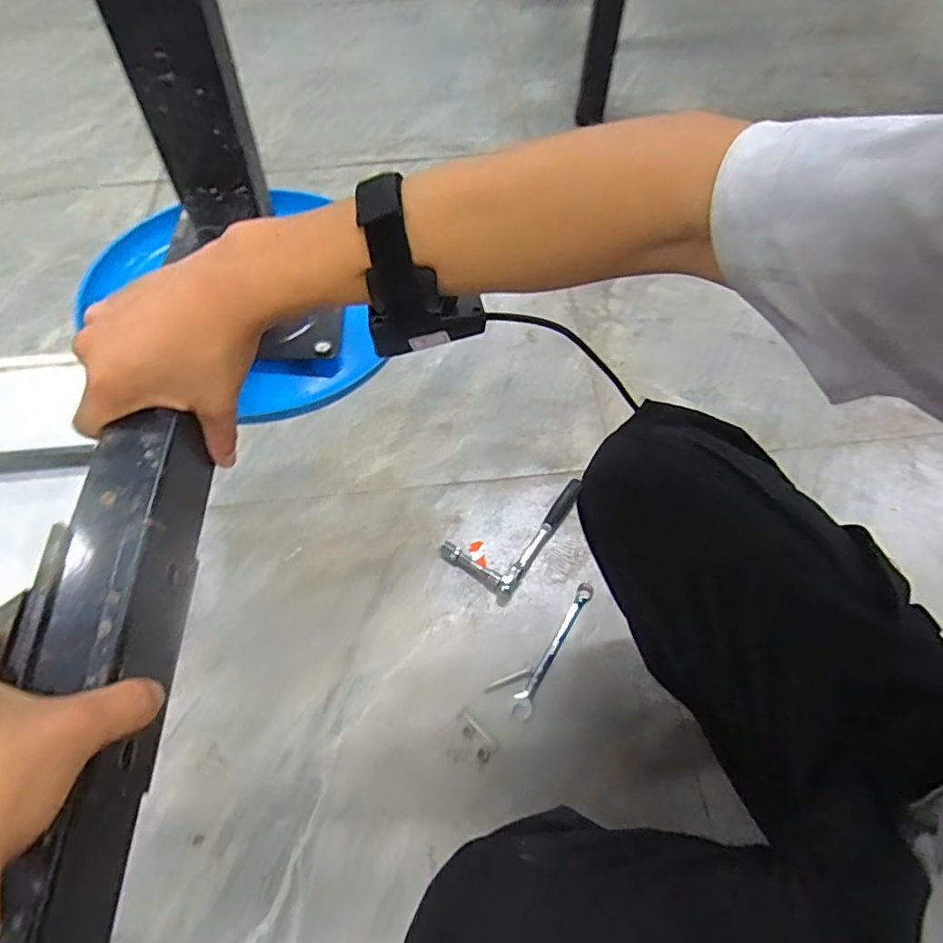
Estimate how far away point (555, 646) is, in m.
0.68
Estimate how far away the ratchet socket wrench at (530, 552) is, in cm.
76.4
